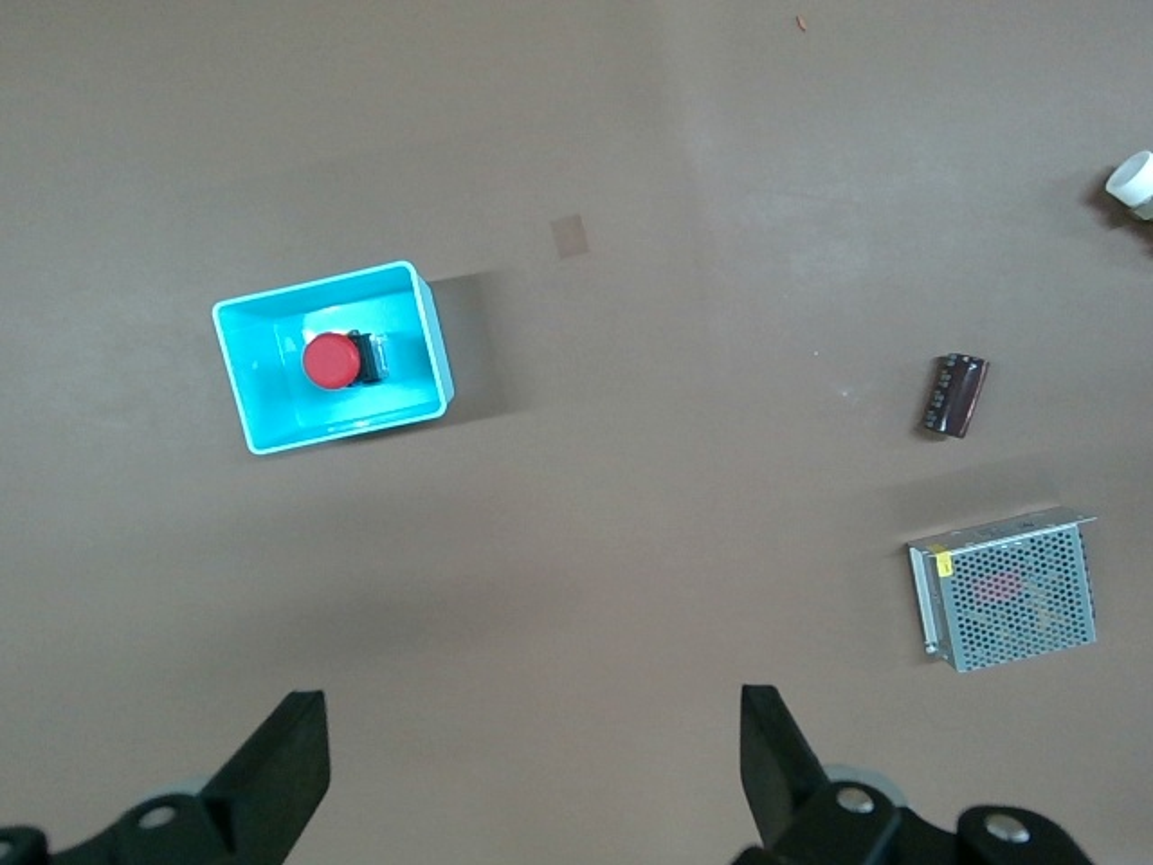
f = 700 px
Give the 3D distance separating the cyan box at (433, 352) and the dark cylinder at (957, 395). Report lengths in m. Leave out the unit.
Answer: 0.390
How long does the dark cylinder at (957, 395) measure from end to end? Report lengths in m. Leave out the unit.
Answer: 0.061
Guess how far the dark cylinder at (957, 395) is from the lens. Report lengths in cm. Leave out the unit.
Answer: 52.5
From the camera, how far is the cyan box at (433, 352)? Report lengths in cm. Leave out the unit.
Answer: 48.1
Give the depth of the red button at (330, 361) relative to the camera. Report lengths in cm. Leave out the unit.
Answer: 47.1
